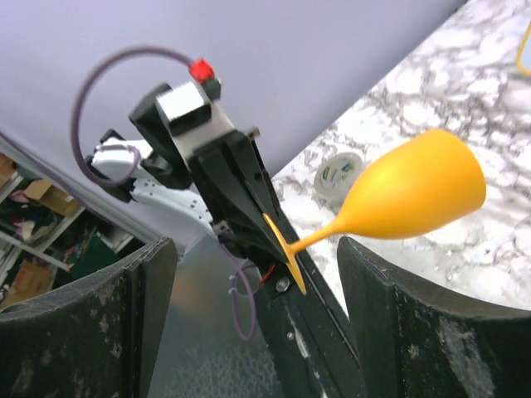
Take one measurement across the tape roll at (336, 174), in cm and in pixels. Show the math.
Actual span ≈ 10.9 cm
Opposite edges: (323, 197), (350, 152)
Span in the image = √((350 - 323)² + (197 - 152)²) = 52 px
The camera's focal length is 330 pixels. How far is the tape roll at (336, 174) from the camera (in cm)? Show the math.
Distance = focal length × actual span / span in the image = 330 × 10.9 / 52 = 69.2 cm
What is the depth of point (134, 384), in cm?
10.1
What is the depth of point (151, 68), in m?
0.698
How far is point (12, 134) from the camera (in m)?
0.680
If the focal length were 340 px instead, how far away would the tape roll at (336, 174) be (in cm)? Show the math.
Distance = focal length × actual span / span in the image = 340 × 10.9 / 52 = 71.3 cm
